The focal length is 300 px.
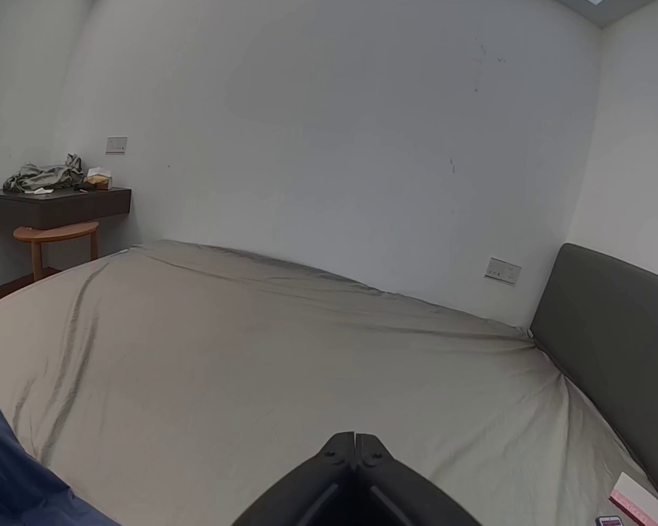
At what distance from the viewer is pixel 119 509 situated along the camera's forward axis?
0.812 ft

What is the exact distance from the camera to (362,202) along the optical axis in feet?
4.448

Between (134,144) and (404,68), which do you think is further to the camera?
(134,144)

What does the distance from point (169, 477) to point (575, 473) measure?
2.682ft

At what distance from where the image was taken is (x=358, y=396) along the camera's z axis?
620mm

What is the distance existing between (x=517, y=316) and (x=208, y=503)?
1.539 m

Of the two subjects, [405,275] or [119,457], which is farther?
[405,275]

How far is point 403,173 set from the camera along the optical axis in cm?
130.1

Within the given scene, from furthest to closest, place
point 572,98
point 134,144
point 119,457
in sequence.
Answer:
point 134,144
point 572,98
point 119,457

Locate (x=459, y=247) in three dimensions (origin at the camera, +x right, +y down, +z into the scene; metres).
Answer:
(0.603, -0.084, 1.326)

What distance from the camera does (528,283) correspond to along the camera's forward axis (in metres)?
1.297

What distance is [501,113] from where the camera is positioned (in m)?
1.164

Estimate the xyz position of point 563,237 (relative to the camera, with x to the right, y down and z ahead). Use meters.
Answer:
(1.157, -0.175, 1.216)

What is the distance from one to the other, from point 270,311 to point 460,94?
4.061 ft

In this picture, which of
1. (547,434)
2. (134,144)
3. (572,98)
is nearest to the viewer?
(547,434)

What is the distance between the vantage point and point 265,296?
1049 mm

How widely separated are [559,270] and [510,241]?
284 millimetres

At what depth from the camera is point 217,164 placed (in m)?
1.409

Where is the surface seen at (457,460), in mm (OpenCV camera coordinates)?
(246, 374, 460)

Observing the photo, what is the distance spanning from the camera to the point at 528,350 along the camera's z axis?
3.498ft

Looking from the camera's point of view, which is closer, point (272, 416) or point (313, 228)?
point (272, 416)

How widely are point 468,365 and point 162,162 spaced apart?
1.706 meters

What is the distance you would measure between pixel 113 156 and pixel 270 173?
104.8cm
